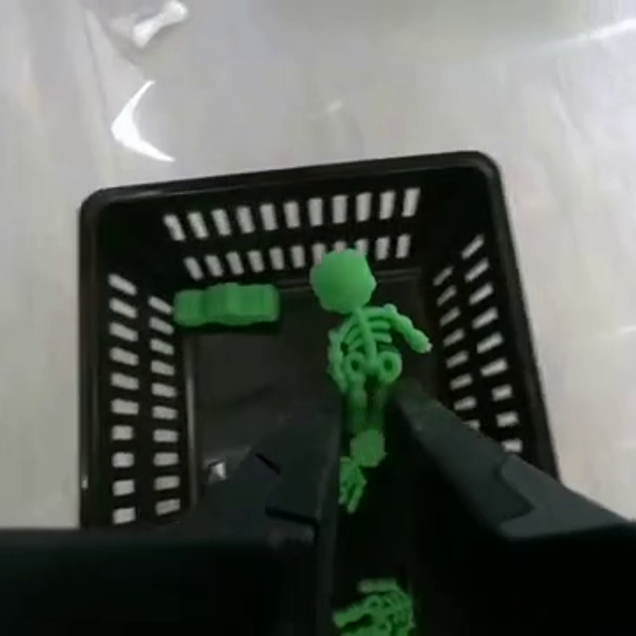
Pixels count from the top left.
Q1. Which side of the small green skeleton @ (386, 601) is the black slotted plastic basket @ (186, 394) on in the image, left or right?
A1. left

Q2. If the small green skeleton @ (386, 601) were slid to the black slotted plastic basket @ (186, 394), which way would it move in the image, down or up?
A2. up

Q3. If the camera-carrying gripper advances 50 mm, do the fingertips travel past the point even with the small green skeleton @ (386, 601)?
A3. yes

